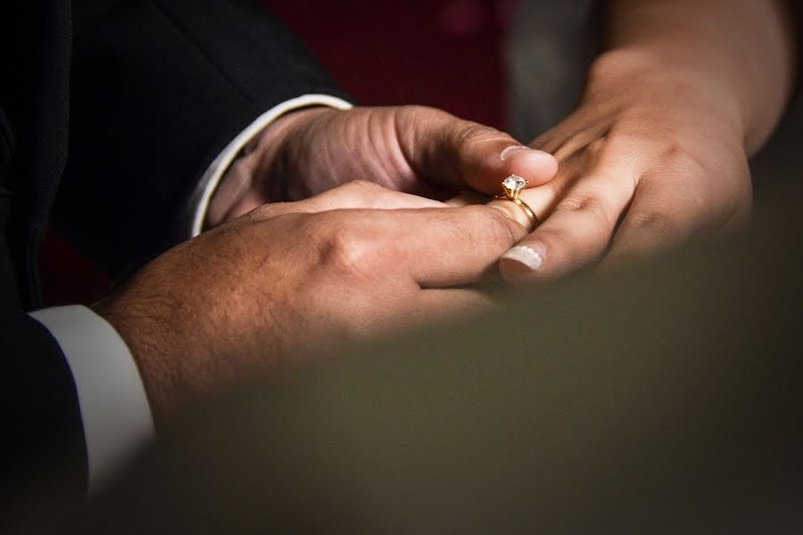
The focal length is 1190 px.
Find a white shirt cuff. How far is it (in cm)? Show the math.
Pixel: (102, 389)
Opposite edges: (75, 305), (125, 464)
Size in pixels = sqrt((125 - 75)^2 + (464 - 305)^2) = 167 px
Actual size: about 6.5 cm
Depth = focal length * actual size / size in pixels = 1190 * 6.5 / 167 = 46.3 cm
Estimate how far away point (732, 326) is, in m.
0.330
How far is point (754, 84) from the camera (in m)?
0.690
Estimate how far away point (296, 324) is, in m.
0.476
